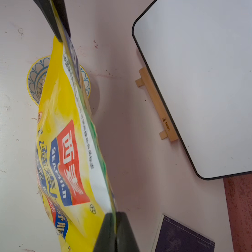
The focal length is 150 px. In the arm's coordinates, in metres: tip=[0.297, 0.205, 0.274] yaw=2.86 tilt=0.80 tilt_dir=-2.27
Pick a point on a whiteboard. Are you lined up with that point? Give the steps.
Whiteboard: pixel (241, 83)
Where the gripper would land if lowered vertically: (67, 189)
Offset right in the picture ≈ 0.293 m
Offset up in the picture ≈ 0.193 m
Picture right, in the arm's axes = (cos(yaw), sin(yaw)) = (cos(2.86), sin(2.86)) = (-0.961, 0.278)
Picture up, in the arm's axes = (-sin(yaw), cos(yaw)) = (-0.278, -0.961)
Move = offset right · picture right + offset up · picture up = 0.293 · (-0.961, 0.278) + 0.193 · (-0.278, -0.961) = (-0.335, -0.104) m
New position = tip + move = (0.297, 0.205) + (-0.335, -0.104) = (-0.038, 0.101) m
Length of the move = √((-0.335)² + (-0.104)²) = 0.351 m
Lined up (within 0.02 m)? 0.351 ≥ 0.02, so no
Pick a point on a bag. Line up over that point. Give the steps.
Bag: pixel (63, 166)
Where the gripper would land if lowered vertically: (67, 189)
Offset right in the picture ≈ -0.028 m
Offset up in the picture ≈ 0.033 m
Picture right, in the arm's axes = (cos(yaw), sin(yaw)) = (cos(2.86), sin(2.86)) = (-0.961, 0.278)
Picture up, in the arm's axes = (-sin(yaw), cos(yaw)) = (-0.278, -0.961)
Move = offset right · picture right + offset up · picture up = -0.028 · (-0.961, 0.278) + 0.033 · (-0.278, -0.961) = (0.018, -0.039) m
New position = tip + move = (0.297, 0.205) + (0.018, -0.039) = (0.315, 0.166) m
Length of the move = √(0.018² + (-0.039)²) = 0.043 m
Lined up before the move (within 0.02 m)? 0.043 ≥ 0.02, so no
